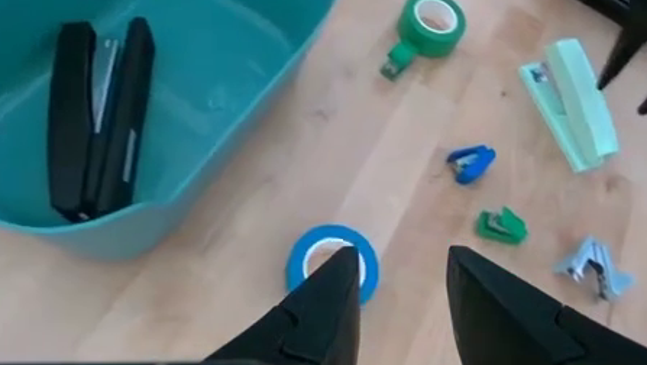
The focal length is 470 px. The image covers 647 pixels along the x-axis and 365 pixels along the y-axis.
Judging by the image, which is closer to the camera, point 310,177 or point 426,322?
point 426,322

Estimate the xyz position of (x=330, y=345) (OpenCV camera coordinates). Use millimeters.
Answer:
(1, 22, 65)

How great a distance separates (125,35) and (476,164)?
1.003 ft

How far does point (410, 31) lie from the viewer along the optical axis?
1.400ft

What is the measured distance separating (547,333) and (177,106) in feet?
1.150

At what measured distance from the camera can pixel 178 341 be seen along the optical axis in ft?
1.004

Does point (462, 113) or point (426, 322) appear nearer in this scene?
point (426, 322)

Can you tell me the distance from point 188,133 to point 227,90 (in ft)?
0.164

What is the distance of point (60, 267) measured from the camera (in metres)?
0.312

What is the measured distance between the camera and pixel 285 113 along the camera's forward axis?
0.389 metres

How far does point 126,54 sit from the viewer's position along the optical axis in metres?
0.347

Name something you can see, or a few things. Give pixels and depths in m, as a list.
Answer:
- blue tape roll [301, 245]: 0.321 m
- black stapler [99, 119]: 0.327 m

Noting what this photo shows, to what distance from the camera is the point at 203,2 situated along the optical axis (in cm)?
42.1

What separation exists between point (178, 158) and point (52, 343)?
0.142 metres

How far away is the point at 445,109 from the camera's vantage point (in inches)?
16.52

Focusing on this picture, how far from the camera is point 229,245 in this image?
1.105 feet

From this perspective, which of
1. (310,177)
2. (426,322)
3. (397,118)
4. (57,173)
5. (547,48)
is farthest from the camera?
(547,48)

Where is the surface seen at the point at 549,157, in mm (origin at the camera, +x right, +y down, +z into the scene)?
(210, -24, 419)
